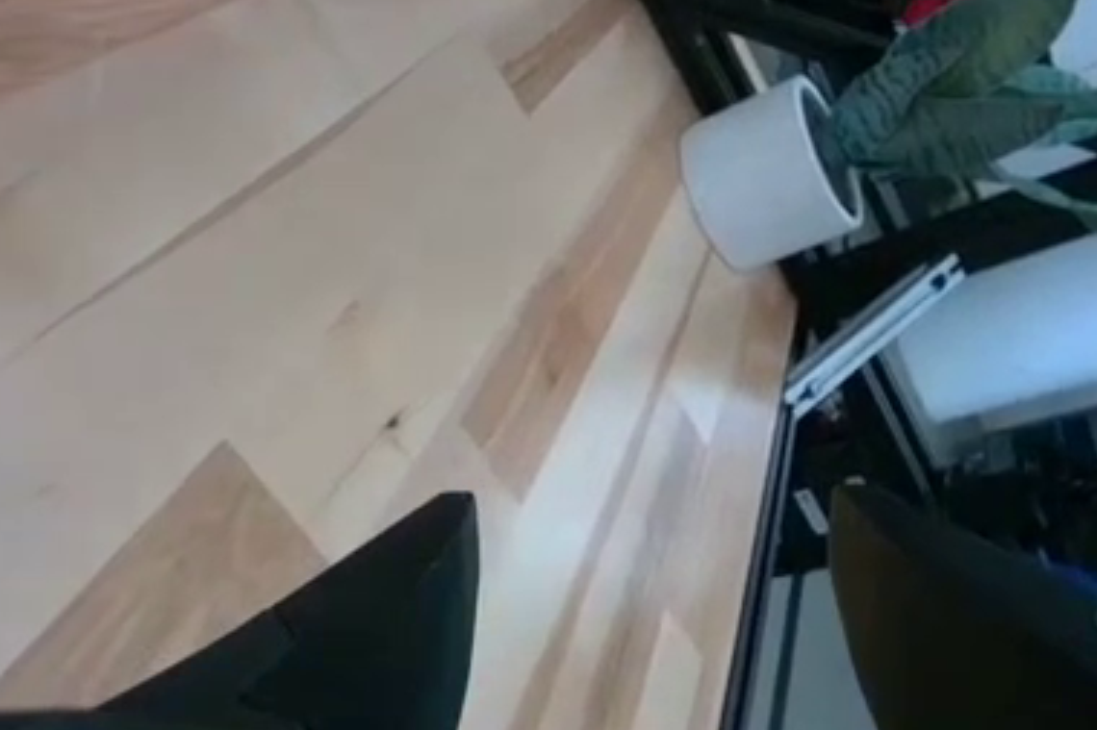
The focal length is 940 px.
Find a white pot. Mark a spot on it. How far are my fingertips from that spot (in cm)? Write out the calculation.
Where the fingertips would meet: at (650, 532), depth ≈ 11.0 cm
White pot: at (754, 168), depth ≈ 52.5 cm
Ahead = object depth - fingertip depth = 52.5 - 11.0 = 41.5 cm
Right of the fingertips ≈ 9.7 cm
Down from the fingertips ≈ -13.1 cm
Distance = √(ahead² + right² + down²) = √(41.5² + 9.7² + (-13.1)²) = 44.6 cm
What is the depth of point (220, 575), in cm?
21.4
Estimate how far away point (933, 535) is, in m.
0.09
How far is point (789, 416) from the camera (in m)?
0.58
